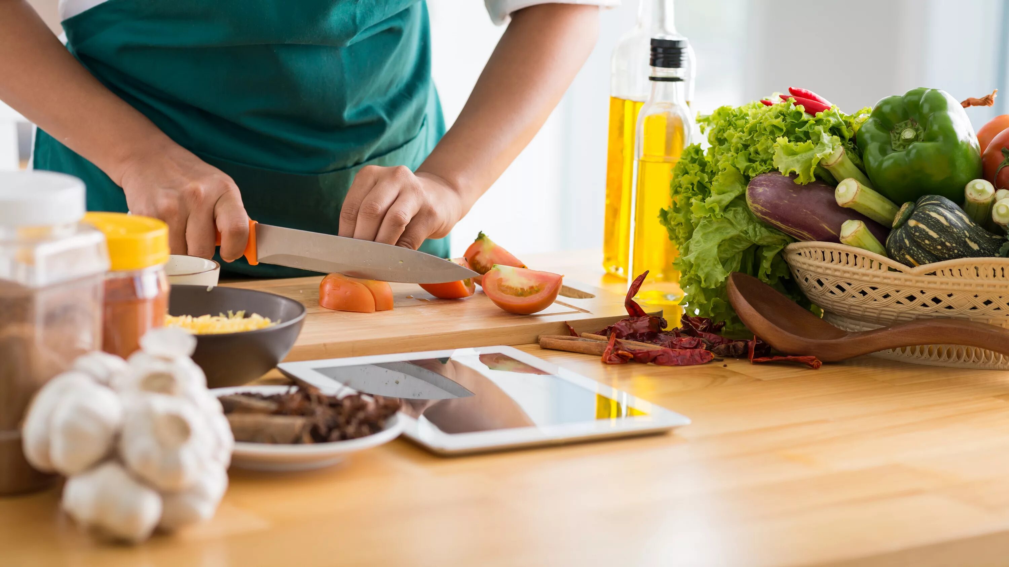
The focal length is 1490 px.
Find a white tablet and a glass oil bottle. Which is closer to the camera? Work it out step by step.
White tablet: at (489, 398), depth ~ 100.7 cm
Glass oil bottle: at (658, 170), depth ~ 135.3 cm
Depths: 100.7 < 135.3
Closer to the camera: white tablet
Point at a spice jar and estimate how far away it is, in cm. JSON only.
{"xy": [132, 278], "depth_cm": 83.9}
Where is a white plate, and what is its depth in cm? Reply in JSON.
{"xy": [301, 450], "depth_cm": 82.8}
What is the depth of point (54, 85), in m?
1.357
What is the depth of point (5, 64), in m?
1.359
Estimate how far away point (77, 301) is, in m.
0.794
